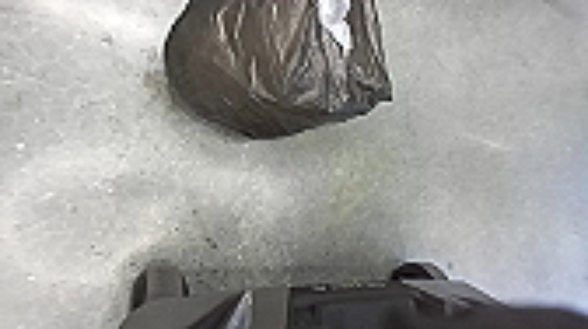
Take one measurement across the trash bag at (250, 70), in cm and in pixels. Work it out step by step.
True span ≈ 39.7 cm
Edge pixels: (166, 70), (386, 70)
Span in the image = 386 - 166 = 220 px
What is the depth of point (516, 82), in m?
1.163
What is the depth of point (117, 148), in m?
0.551
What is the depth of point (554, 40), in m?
1.315
